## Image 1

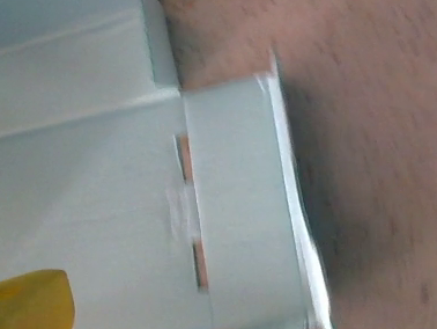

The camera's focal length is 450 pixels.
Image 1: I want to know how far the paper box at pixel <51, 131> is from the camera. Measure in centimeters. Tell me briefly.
I'd estimate 22.3cm.
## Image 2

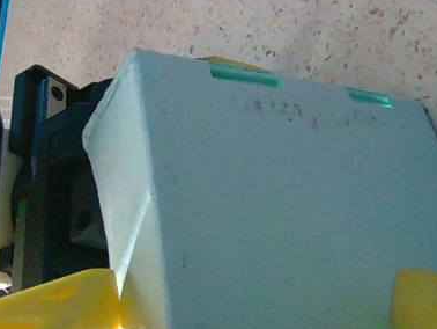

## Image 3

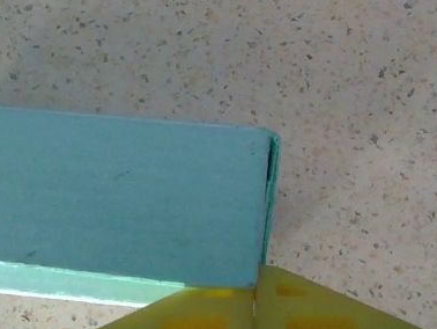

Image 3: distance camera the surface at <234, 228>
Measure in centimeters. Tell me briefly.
I'd say 10.3cm.
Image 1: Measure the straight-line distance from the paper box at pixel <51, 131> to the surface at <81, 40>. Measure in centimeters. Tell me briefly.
The distance is about 4.6cm.
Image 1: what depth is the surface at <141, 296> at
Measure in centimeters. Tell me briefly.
20.5cm or so.
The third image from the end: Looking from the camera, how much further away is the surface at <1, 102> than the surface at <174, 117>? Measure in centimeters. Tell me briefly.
3.5cm more distance.
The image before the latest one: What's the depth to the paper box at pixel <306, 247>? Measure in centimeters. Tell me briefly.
I'd estimate 9.7cm.
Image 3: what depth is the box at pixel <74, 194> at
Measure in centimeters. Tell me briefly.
Roughly 10.8cm from the viewpoint.
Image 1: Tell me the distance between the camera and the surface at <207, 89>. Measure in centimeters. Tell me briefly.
Close to 19.4cm.
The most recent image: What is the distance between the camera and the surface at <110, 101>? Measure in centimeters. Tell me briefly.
21.5cm or so.
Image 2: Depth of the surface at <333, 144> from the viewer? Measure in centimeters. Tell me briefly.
Looks like 11.7cm.
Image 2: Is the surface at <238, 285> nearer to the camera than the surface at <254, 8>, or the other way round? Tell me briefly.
I'd say the surface at <238, 285>.
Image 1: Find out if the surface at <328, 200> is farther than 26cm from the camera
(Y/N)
N.
